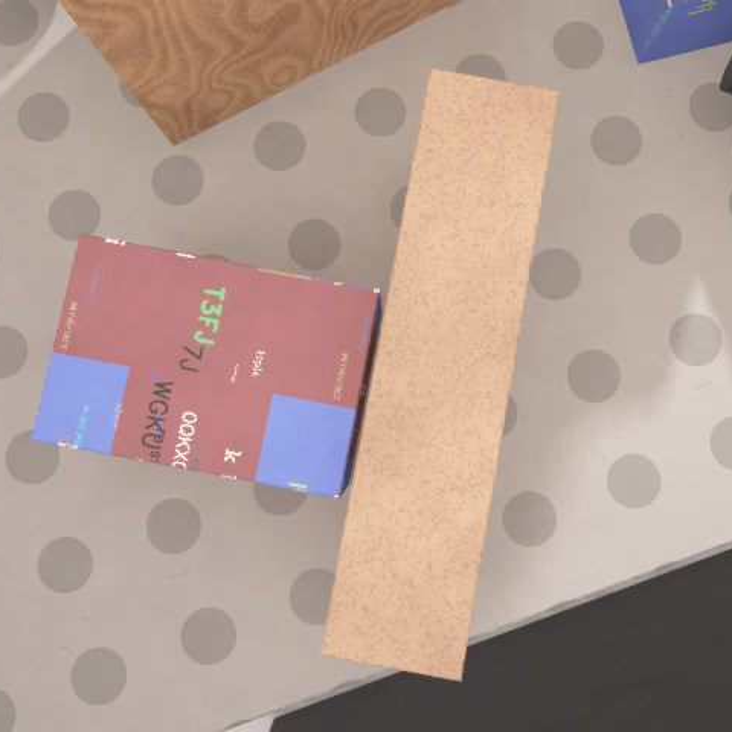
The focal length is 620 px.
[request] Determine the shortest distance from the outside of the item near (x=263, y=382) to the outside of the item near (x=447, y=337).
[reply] 0.5 cm
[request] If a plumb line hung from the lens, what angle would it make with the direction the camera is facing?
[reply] 5 degrees
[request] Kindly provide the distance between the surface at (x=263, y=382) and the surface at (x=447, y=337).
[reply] 8.2 cm
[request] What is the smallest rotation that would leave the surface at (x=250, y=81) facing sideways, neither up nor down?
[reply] 0 degrees
